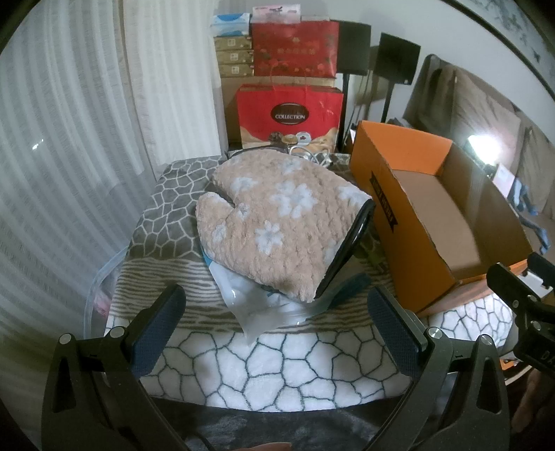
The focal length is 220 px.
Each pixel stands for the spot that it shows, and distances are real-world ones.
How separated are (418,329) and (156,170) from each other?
478mm

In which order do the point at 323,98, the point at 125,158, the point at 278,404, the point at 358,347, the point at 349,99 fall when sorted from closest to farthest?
the point at 278,404, the point at 358,347, the point at 125,158, the point at 323,98, the point at 349,99

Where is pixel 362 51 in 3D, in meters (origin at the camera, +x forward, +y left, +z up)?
(0.541, -0.304, 0.616)

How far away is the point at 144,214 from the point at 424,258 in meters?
0.381

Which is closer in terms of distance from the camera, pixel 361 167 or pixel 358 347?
pixel 358 347

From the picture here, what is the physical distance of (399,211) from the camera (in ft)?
0.686

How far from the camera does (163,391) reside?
0.480 ft

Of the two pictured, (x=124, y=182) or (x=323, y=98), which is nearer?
(x=124, y=182)

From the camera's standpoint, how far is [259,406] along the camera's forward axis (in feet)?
0.479

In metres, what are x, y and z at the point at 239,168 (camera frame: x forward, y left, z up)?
(0.267, 0.048, 0.072)

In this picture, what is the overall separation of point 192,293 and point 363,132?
325 millimetres

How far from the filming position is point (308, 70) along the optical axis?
1.850 feet

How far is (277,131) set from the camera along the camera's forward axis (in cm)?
65.7

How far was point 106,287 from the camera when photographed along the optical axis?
39.6 centimetres

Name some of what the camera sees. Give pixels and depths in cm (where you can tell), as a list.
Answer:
- fluffy beige oven mitt [278,223]: 21.2 cm
- clear plastic bag [267,311]

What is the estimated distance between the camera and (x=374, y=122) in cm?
31.1

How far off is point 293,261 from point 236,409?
15.4 centimetres

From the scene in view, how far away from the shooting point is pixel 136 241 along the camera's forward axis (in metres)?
0.272
